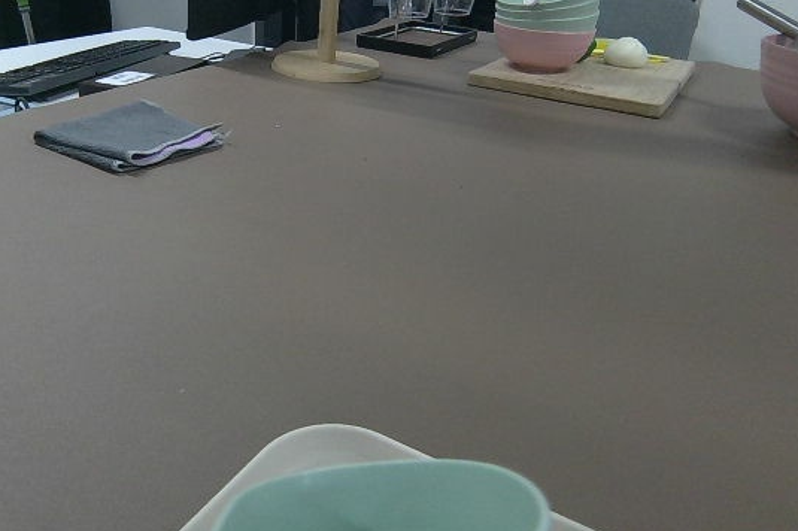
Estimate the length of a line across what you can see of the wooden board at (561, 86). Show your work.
Actual span ≈ 25.4 cm
Opposite edges: (476, 85), (680, 89)
Apparent span = sqrt((680 - 476)^2 + (89 - 85)^2) = 204 px
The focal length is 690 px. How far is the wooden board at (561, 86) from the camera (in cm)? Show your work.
Depth = focal length * actual span / apparent span = 690 * 25.4 / 204 = 85.9 cm
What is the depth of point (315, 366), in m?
0.340
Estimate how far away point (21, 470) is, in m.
0.269
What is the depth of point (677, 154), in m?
0.679
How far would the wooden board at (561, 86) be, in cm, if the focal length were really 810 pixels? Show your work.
Depth = focal length * actual span / apparent span = 810 * 25.4 / 204 = 100.9 cm
